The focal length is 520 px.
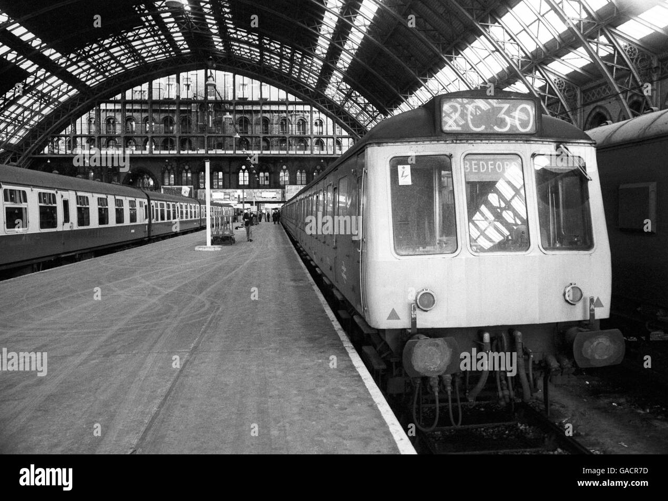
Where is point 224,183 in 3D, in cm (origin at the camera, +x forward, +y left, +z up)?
(6631, 1398, 860)

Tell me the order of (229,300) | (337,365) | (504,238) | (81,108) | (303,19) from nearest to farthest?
(504,238)
(337,365)
(229,300)
(303,19)
(81,108)

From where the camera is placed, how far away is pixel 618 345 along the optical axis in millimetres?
4708

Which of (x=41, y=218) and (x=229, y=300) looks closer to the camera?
(x=229, y=300)

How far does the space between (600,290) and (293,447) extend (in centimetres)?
334

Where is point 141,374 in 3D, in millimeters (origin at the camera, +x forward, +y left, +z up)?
(5511, 2040, -1314)

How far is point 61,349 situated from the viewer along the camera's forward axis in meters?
6.51

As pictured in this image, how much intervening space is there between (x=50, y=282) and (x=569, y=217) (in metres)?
11.2

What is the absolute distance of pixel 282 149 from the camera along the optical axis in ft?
210

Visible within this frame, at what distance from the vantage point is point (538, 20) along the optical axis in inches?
815

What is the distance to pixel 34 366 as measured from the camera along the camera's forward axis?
5.81 m

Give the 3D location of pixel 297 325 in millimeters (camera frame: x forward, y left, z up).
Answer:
(7965, 554, -1144)

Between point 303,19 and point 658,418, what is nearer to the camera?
point 658,418

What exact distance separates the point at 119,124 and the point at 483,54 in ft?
161

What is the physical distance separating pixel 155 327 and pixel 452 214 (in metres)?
4.98

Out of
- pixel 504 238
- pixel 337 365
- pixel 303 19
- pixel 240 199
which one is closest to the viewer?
pixel 504 238

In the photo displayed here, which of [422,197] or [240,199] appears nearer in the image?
[422,197]

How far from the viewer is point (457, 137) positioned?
491cm

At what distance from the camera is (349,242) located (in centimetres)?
652

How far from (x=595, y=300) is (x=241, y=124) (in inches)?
2464

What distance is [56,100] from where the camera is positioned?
173 feet

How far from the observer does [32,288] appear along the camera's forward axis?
36.3ft

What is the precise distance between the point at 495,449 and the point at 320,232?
6.78 meters
